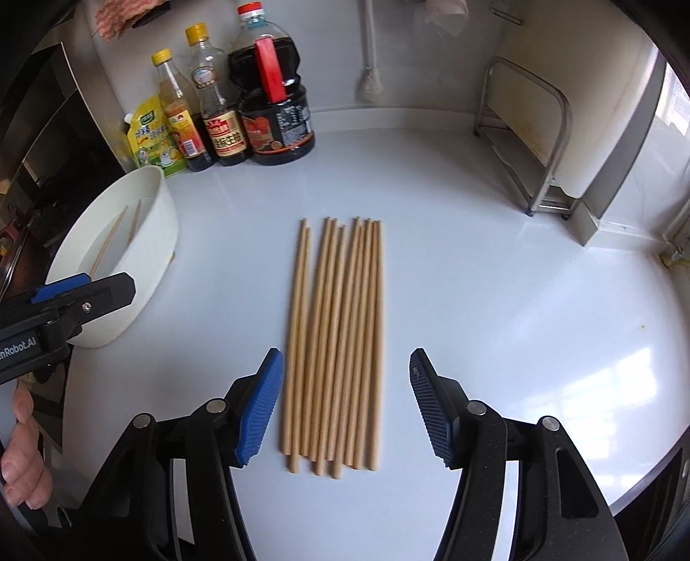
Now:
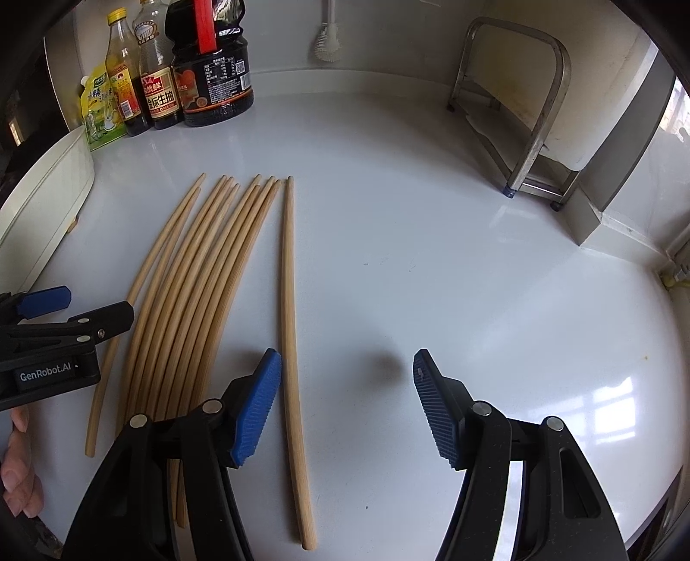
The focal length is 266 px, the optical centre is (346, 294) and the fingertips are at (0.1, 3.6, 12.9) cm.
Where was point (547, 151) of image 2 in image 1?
[555, 183]
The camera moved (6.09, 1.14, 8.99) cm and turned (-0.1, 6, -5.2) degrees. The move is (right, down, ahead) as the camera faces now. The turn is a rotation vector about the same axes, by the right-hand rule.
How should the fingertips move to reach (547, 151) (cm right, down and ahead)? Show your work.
Same point in image 1: (555, 183)
Lens distortion: too large to triangulate
Depth by eye ≈ 14.9 cm
Right of the camera ≈ 16.6 cm
Down from the camera ≈ -11.9 cm
Offset = (right, down, depth) - fingertips = (16.6, -11.9, 14.9) - (0.1, 3.6, 12.9) = (16.5, -15.5, 2.0) cm
If I closed now, would that point be between the fingertips? no
